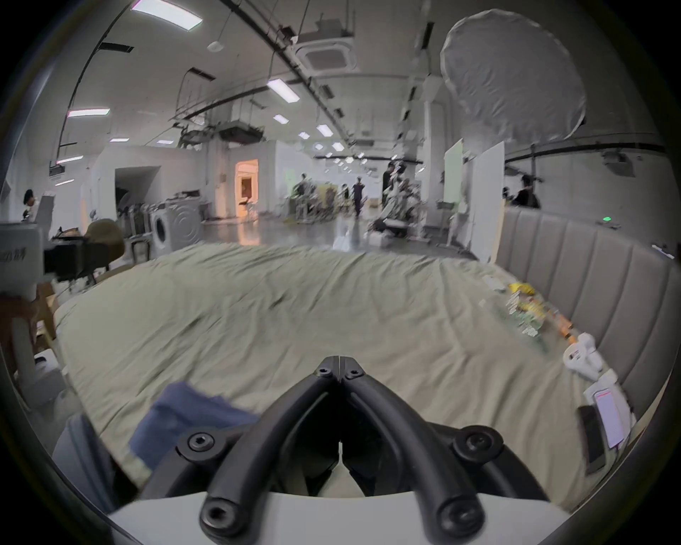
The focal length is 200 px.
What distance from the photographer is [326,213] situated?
630.7cm

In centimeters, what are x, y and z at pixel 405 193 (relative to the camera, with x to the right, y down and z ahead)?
(131.0, -158.5, 372.4)

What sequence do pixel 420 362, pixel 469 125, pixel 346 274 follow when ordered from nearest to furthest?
pixel 420 362, pixel 346 274, pixel 469 125

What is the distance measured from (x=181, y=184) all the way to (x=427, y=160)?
8103 millimetres

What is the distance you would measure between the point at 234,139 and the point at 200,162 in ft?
5.320

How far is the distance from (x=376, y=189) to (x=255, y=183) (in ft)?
14.972

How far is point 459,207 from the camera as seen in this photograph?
3167 millimetres

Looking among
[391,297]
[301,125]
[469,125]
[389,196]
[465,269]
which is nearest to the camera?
[391,297]

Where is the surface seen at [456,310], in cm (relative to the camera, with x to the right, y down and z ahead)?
(33.2, 10.8, 51.0)

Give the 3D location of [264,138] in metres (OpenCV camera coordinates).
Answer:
(-2.866, -5.019, 6.083)

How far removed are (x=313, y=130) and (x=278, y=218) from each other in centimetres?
375.4

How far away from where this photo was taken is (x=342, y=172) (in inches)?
270.64

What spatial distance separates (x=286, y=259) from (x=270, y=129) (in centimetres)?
786.6

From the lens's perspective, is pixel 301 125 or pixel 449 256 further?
pixel 301 125

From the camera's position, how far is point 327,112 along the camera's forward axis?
16.306 ft

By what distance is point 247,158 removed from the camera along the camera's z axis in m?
6.260

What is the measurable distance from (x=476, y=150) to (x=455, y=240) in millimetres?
3929

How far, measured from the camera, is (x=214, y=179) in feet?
19.400

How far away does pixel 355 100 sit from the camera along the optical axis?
5402 millimetres

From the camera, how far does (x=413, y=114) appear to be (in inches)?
204.12

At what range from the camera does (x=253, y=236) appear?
4080 millimetres

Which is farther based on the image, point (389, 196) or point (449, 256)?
point (389, 196)

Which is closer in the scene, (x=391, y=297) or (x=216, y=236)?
(x=391, y=297)
